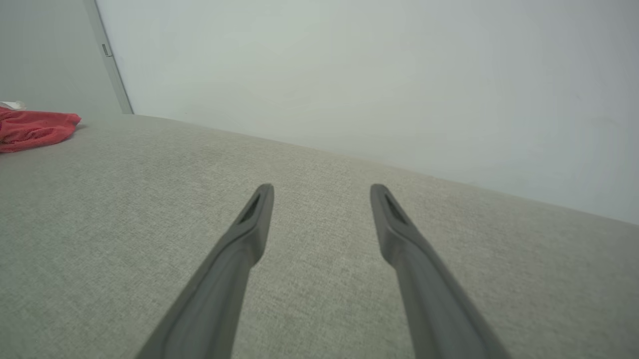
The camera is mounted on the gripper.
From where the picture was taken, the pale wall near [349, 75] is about 0.48 m away.
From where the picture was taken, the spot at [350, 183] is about 0.28 m away.
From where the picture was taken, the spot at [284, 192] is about 0.25 m away.
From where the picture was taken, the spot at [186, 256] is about 0.18 m away.
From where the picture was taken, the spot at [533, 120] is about 0.39 m away.
